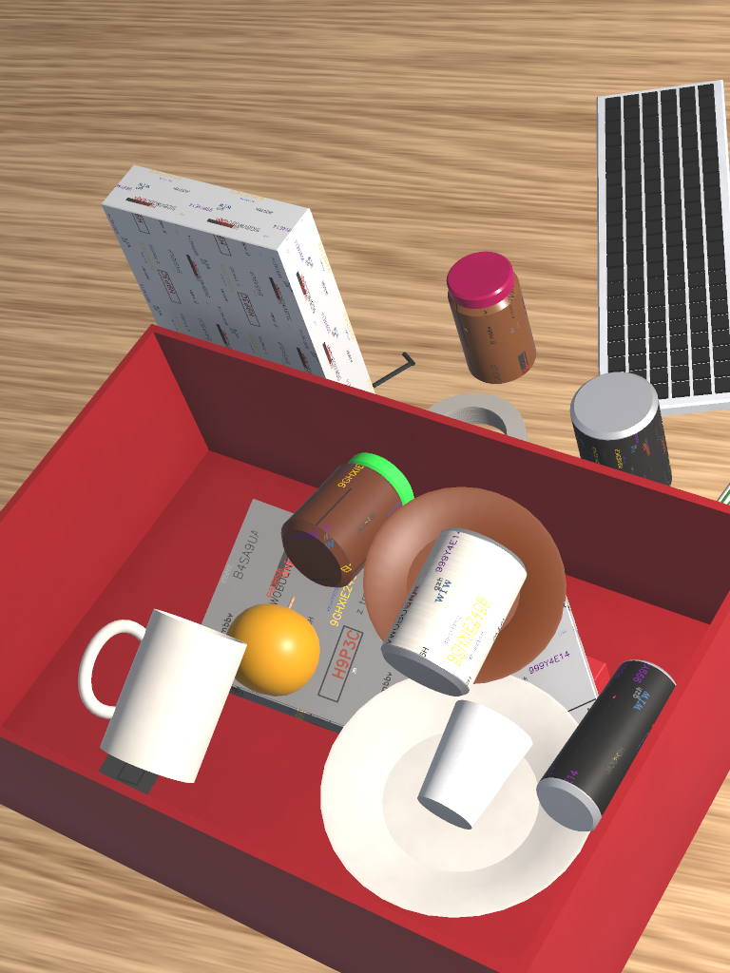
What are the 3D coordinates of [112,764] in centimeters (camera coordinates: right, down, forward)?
(-21.4, 23.5, 162.5)

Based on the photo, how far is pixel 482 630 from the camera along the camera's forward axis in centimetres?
143.0

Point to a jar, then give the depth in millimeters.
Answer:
(490, 317), 1718 millimeters

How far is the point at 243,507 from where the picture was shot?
1770 mm

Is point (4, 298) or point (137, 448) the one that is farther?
point (4, 298)

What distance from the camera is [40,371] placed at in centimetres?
195.4

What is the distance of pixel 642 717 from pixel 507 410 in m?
0.42

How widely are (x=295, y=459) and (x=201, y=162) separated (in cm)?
50.0

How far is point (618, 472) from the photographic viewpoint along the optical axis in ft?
4.85

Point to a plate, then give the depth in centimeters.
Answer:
[425, 843], 143.5 centimeters

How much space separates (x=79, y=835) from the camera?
1.57m

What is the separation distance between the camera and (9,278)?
2.06 meters

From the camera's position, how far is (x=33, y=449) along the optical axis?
6.187ft

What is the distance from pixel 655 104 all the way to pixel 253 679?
2.684 feet

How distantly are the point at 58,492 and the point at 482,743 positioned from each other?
463 mm

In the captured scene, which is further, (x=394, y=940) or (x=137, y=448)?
(x=137, y=448)

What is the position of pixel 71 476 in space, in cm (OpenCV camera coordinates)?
(-25.4, -0.9, 166.2)

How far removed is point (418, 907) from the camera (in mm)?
1384

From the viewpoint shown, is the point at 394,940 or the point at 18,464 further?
the point at 18,464
